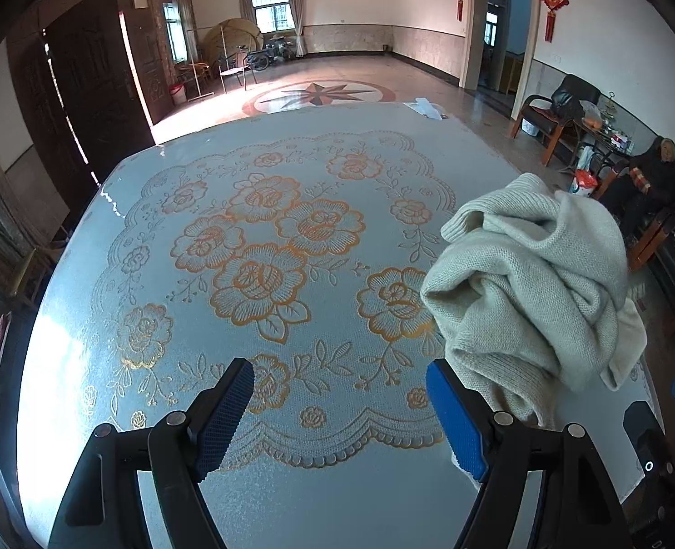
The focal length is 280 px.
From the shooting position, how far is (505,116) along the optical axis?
307.7cm

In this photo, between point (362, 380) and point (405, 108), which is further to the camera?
point (405, 108)

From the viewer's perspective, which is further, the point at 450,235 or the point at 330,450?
the point at 450,235

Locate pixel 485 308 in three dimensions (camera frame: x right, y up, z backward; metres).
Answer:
(0.122, -0.027, -0.206)

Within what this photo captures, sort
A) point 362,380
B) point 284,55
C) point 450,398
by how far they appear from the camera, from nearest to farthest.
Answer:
point 450,398, point 362,380, point 284,55

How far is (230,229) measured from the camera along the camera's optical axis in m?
0.368

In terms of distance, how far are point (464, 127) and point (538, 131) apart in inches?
133.25

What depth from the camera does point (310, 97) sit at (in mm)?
3151

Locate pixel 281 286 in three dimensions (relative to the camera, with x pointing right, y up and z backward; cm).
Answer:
(-6.2, -1.3, -30.5)

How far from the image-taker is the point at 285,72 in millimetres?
4323

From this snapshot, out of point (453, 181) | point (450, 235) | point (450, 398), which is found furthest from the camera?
point (453, 181)

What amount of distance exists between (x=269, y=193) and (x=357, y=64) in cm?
607.9

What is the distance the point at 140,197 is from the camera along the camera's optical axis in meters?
0.458

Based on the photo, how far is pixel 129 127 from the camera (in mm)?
2037

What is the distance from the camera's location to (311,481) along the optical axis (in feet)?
0.596

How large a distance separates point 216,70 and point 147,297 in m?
6.145

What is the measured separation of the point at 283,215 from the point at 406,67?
6369mm

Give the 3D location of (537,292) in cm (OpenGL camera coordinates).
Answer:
(14.8, -1.2, -16.9)

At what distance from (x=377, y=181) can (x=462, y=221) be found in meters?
0.196

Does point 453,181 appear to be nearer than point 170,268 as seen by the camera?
No

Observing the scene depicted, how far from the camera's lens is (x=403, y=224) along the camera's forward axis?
1.175ft

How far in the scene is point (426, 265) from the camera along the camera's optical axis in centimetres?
31.4

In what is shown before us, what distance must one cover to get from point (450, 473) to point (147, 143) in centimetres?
344.3
